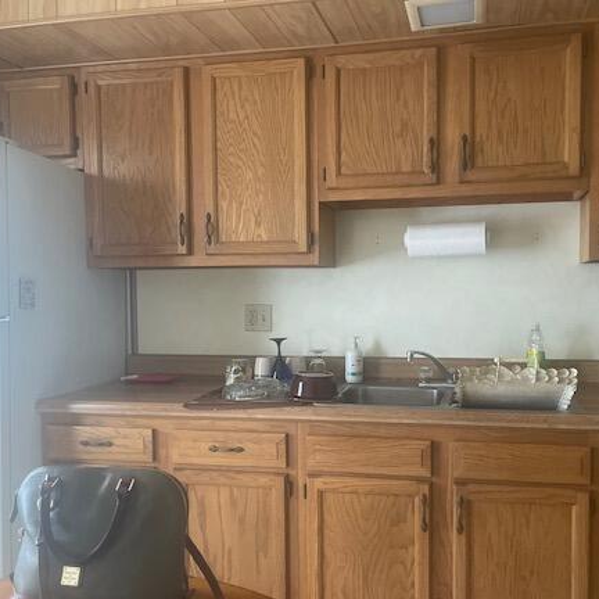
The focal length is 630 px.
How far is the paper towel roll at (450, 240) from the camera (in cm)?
232.2
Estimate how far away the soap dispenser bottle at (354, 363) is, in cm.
243.8
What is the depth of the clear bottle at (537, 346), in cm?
234.0
